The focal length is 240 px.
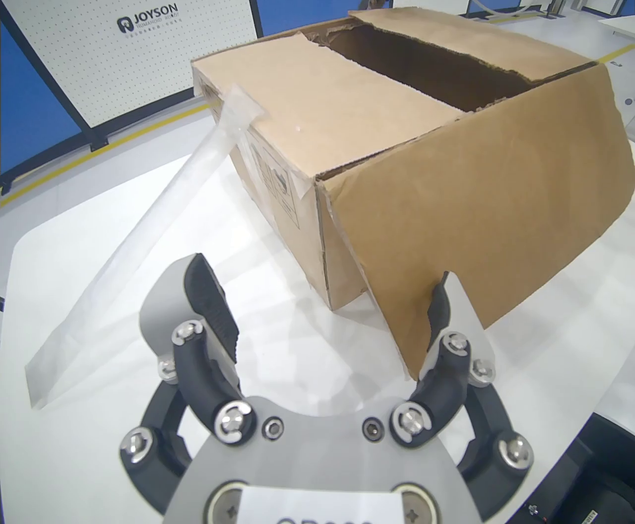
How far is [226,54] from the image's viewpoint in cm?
21.8

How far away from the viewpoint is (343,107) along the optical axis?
0.151m

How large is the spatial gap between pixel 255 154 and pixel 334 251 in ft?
0.302

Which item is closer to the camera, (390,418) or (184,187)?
(390,418)

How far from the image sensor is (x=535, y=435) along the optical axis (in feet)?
0.563

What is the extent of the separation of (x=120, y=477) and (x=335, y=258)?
24.9 cm

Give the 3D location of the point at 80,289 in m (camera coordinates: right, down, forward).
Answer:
(-0.306, 0.034, 0.280)

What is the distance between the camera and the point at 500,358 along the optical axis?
207 millimetres

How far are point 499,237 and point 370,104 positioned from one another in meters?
0.125

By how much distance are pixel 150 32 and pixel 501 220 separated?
2.373 metres

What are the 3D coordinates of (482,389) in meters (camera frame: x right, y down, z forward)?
(0.053, 0.043, 0.077)

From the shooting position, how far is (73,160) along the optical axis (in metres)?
1.569

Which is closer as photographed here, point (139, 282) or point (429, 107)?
point (429, 107)

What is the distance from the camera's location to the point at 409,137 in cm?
13.0

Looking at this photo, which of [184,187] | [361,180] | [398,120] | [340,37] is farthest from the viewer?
[340,37]

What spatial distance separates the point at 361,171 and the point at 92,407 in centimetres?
31.1

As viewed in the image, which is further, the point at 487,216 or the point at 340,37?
the point at 340,37

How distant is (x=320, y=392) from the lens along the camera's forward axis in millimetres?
202

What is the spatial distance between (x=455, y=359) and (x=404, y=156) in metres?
0.096

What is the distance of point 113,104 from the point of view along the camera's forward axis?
5.146 feet

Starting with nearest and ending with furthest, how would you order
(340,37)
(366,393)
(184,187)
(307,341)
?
(184,187) → (366,393) → (307,341) → (340,37)

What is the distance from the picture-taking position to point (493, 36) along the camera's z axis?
209 mm

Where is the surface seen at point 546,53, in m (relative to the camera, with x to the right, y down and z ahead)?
(0.198, -0.186, 0.182)
